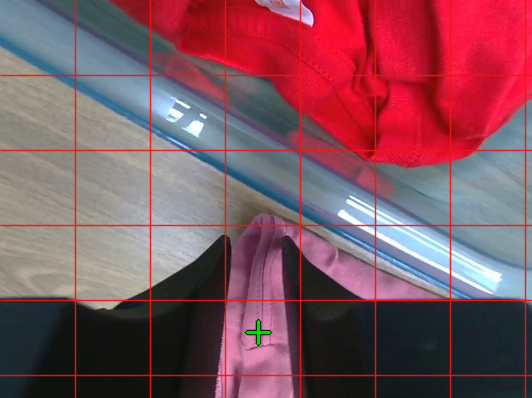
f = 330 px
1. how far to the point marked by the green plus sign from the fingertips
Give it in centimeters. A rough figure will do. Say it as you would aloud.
Five centimetres.
